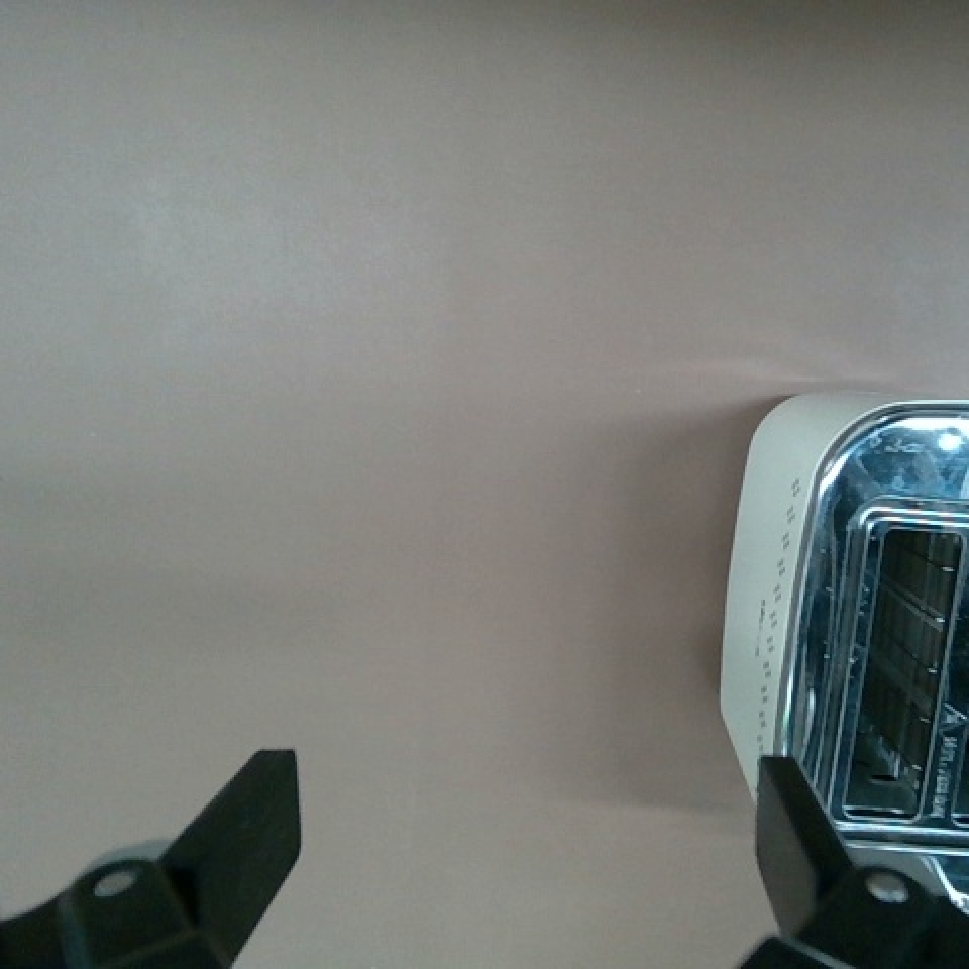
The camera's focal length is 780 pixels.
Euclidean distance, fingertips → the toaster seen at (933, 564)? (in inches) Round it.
10 inches
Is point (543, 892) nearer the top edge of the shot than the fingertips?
no
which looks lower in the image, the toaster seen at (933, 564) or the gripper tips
the gripper tips
